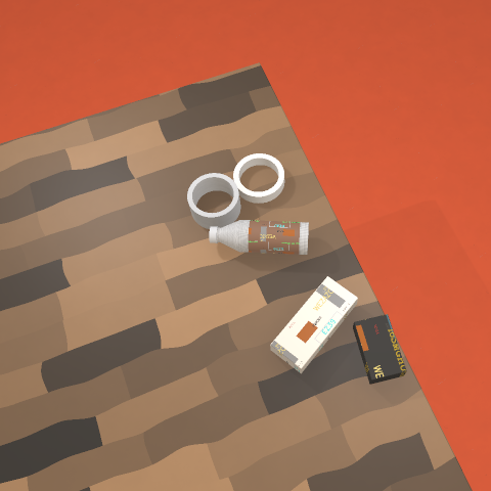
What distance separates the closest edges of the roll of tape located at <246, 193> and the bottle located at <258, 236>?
2.2 in
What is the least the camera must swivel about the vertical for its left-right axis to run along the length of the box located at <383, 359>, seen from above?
78°
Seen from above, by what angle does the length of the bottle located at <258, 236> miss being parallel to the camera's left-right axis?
5°
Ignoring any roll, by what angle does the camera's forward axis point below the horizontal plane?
63°
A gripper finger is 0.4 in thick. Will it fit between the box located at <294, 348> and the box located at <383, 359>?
yes
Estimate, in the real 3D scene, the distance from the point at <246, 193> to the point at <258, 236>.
4.5 in
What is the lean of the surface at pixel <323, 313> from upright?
90°
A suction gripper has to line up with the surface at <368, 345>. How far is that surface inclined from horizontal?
1°
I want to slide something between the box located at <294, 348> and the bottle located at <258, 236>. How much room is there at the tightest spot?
2.2 in
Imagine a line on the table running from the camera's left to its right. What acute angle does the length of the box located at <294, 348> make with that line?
50°
